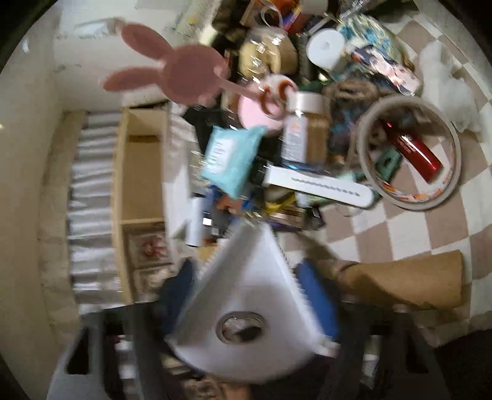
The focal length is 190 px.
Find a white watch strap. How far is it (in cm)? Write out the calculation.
Position in the image: (319, 186)
Edge pixels: (317, 196), (323, 175)
Size in pixels = √((323 - 317)² + (196 - 175)²) = 22 px
Actual size ≈ 2.2 cm
Depth = focal length × actual size / size in pixels = 190 × 2.2 / 22 = 19.0 cm
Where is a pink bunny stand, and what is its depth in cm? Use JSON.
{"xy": [184, 71], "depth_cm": 14.4}
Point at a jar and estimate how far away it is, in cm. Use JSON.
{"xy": [303, 129], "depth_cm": 16.2}
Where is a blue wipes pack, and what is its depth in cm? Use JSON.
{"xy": [230, 157], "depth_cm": 25.8}
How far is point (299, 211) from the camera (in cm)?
23.0
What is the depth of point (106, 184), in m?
0.957
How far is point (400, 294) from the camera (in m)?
0.090
